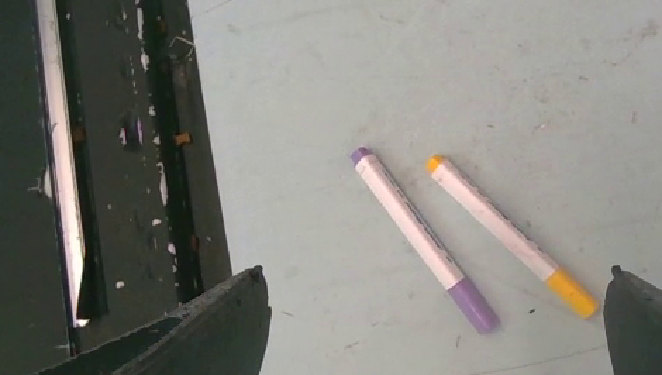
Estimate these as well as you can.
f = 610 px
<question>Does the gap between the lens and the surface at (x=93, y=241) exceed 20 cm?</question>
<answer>Yes</answer>
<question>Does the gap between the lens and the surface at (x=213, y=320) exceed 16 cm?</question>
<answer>No</answer>
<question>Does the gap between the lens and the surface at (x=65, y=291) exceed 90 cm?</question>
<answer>No</answer>
